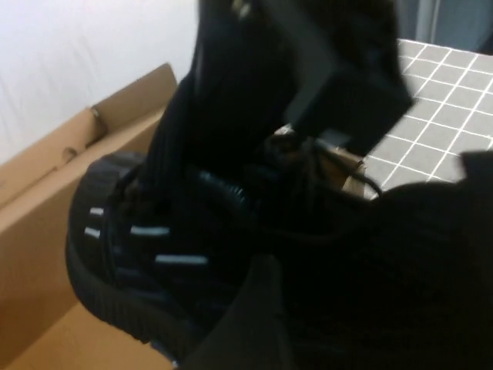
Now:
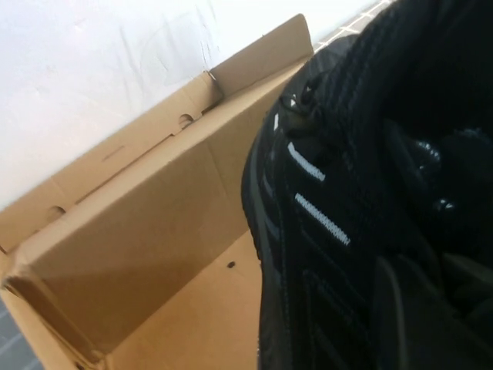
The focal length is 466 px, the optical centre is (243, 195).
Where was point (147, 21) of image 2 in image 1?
[25, 63]
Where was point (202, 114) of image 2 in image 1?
[86, 148]
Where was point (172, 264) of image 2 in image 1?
[56, 293]
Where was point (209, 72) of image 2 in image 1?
[91, 109]
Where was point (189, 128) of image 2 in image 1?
[72, 162]
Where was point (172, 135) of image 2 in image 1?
[55, 169]
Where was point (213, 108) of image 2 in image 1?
[97, 141]
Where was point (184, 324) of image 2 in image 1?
[70, 350]
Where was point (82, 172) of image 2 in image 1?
out of view
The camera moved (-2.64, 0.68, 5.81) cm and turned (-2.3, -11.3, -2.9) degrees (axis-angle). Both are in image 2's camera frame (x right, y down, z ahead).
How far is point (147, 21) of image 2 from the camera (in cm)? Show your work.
In image 1: (25, 63)
Lens distortion: small
With the camera's turn undone = (25, 63) rotated by (2.3, 11.3, 2.9) degrees = (134, 44)
Shift in y = 44 − 21 = 23 px
Pixels from centre = 44 − 195 = -151 px
Depth = (focal length × move down − pixels from centre × move ahead) ÷ shift = (466 × 0.68 − (-151) × 5.81) ÷ 23 = (316.88 − (-877.31)) ÷ 23 = 1194.19 ÷ 23 = 51.9 cm
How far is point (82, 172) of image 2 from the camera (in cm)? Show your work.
In image 1: out of view, so can't triangulate
Estimated depth ≈ 52.3 cm
